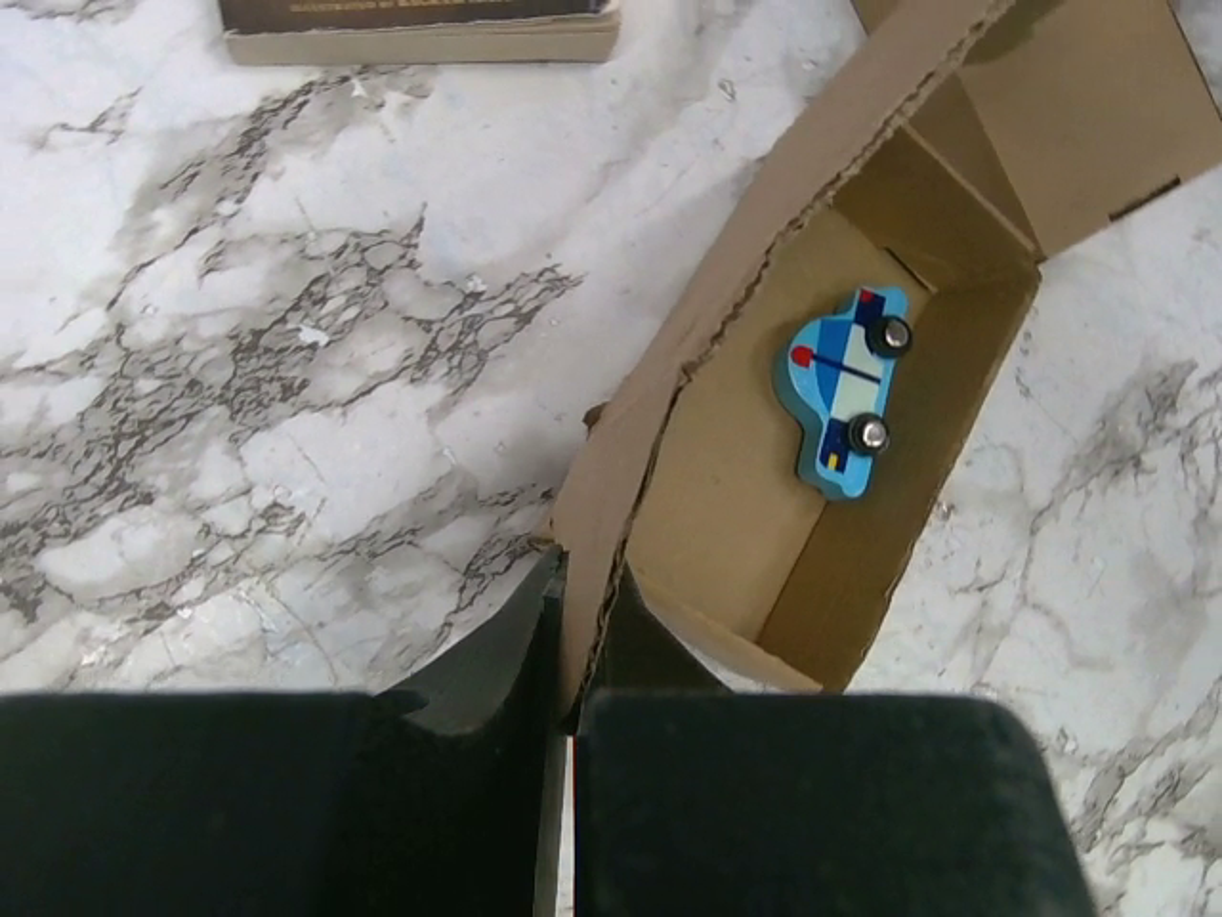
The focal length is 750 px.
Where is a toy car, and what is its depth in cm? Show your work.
Pixel: (837, 363)
Edges: (814, 485), (858, 291)
Size in pixels = sqrt((858 - 814)**2 + (485 - 291)**2) = 199 px
Actual size ~ 7.4 cm
Depth = focal length * actual size / size in pixels = 750 * 7.4 / 199 = 27.9 cm
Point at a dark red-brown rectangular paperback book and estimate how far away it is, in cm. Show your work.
Pixel: (264, 29)
Edges: (226, 32), (617, 32)
Size in pixels = 617 - 226 = 391 px
Actual size ~ 12.6 cm
Depth = focal length * actual size / size in pixels = 750 * 12.6 / 391 = 24.2 cm
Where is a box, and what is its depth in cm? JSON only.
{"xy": [930, 176], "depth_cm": 25.7}
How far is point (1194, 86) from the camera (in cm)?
32.7
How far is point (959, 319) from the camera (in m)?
0.28
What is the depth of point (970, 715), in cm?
3.3
